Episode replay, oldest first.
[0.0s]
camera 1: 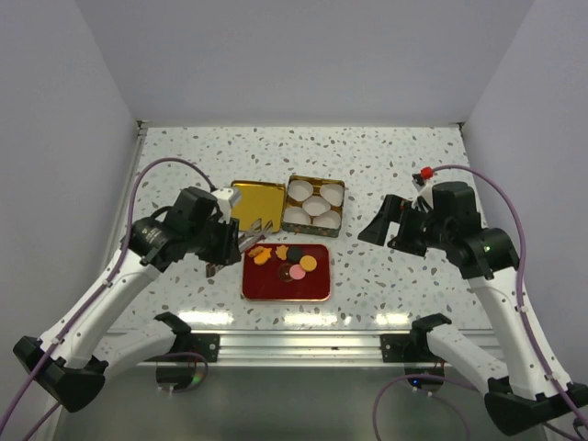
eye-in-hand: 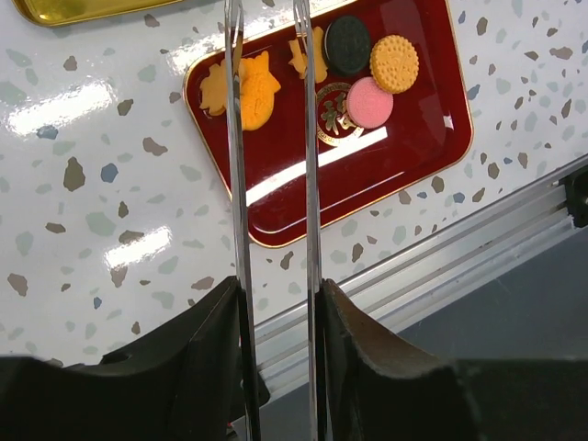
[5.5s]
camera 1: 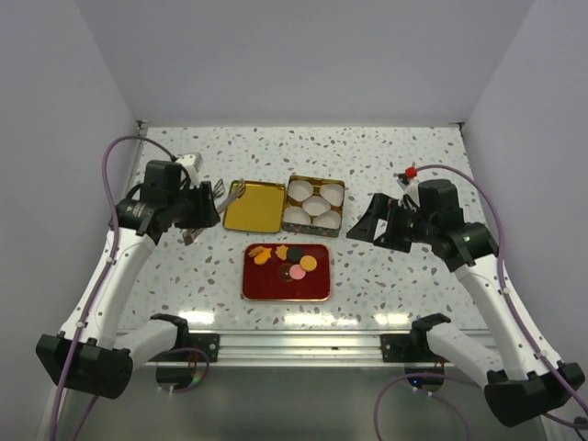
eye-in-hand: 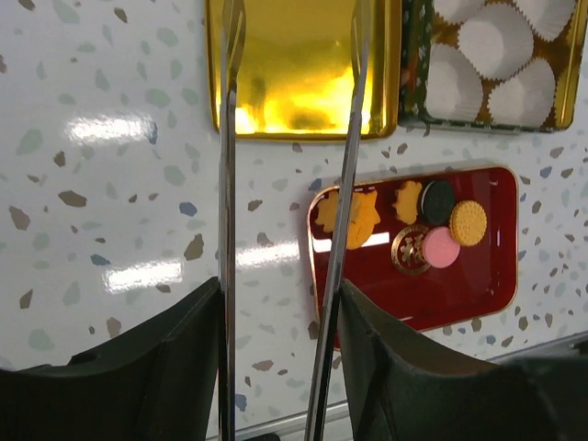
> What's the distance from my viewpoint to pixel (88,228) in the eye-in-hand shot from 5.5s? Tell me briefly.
It's about 30.1 centimeters away.
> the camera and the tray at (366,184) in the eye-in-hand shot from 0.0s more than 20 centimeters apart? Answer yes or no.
Yes
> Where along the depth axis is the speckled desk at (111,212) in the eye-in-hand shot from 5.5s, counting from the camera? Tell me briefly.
Estimated at 30.4 centimeters.
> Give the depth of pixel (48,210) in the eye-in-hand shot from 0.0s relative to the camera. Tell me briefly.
Depth: 28.0 centimeters.
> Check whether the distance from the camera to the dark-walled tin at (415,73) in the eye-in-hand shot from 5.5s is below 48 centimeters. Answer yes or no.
Yes
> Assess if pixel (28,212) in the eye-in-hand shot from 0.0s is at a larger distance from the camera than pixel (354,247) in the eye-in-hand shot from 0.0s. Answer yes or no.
No
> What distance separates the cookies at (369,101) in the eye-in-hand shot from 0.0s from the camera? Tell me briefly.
The depth is 31.8 centimeters.
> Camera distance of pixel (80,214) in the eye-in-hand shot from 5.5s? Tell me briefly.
Around 29.8 centimeters.
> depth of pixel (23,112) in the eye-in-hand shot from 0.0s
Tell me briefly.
I'd estimate 25.9 centimeters.
